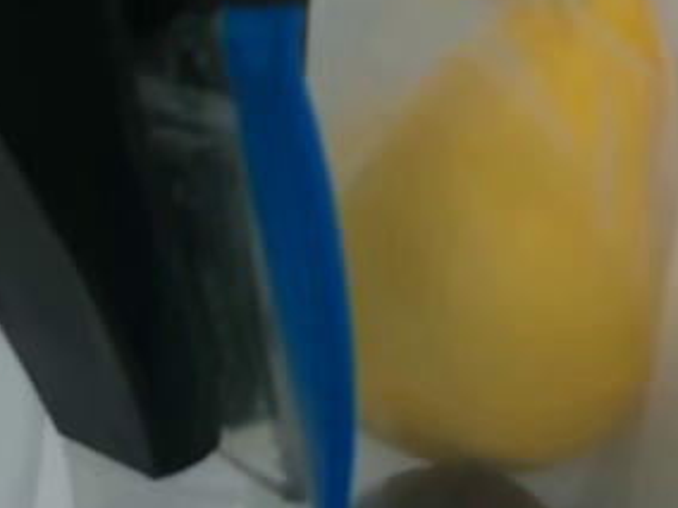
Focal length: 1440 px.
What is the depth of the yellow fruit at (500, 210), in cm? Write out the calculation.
True size ≈ 6.9 cm
Edges: (500, 5), (500, 461)
Size in pixels = 461 - 5 = 456 px
Distance from the camera = focal length * true size / size in pixels = 1440 * 6.9 / 456 = 21.8 cm
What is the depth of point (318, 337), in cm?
11.2
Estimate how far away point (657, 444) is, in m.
0.256
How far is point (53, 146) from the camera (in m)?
0.104
